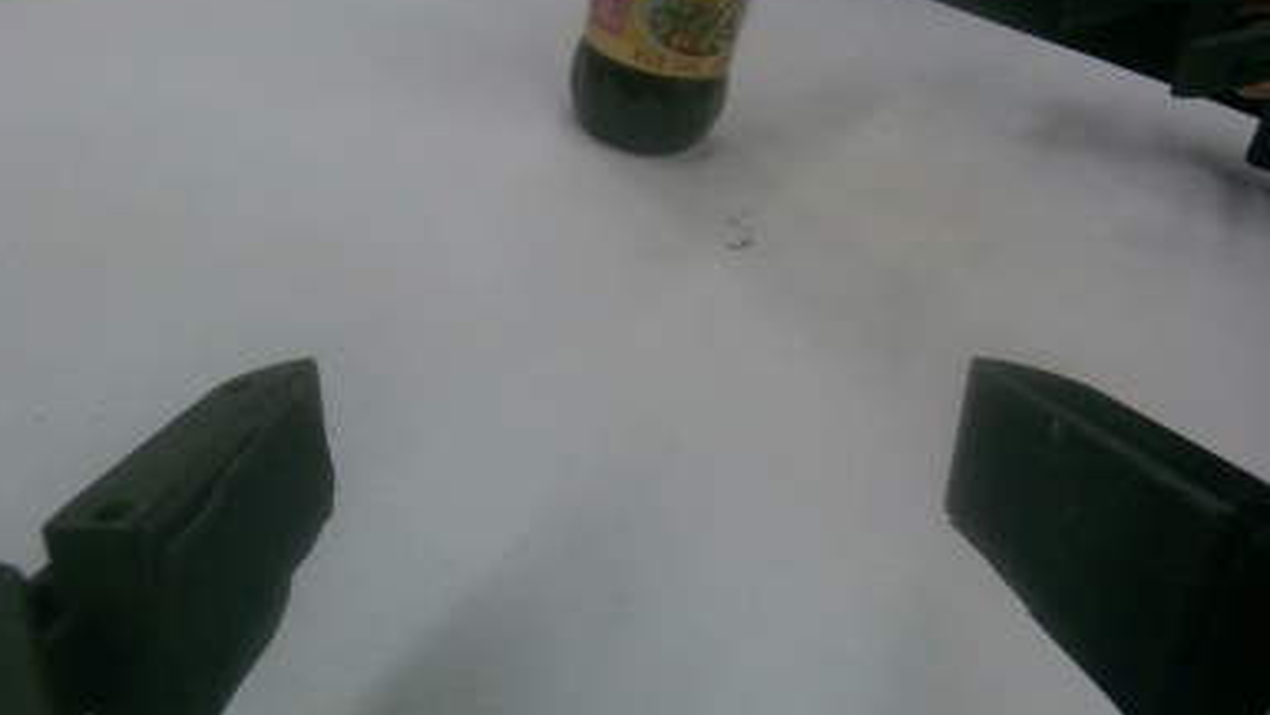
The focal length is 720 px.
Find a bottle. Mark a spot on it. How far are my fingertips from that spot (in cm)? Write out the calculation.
Where the fingertips would meet: at (630, 395), depth ~ 11.4 cm
Bottle: at (669, 4), depth ~ 25.2 cm
Forward = object depth - fingertip depth = 25.2 - 11.4 = 13.8 cm
Right of the fingertips ~ 2.6 cm
Down from the fingertips ~ -12.8 cm
Straight-line distance = sqrt(forward**2 + right**2 + down**2) = sqrt(13.8**2 + 2.6**2 + (-12.8)**2) = 19.0 cm
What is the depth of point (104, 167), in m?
0.232
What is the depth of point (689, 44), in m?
0.262
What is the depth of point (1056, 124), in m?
0.408
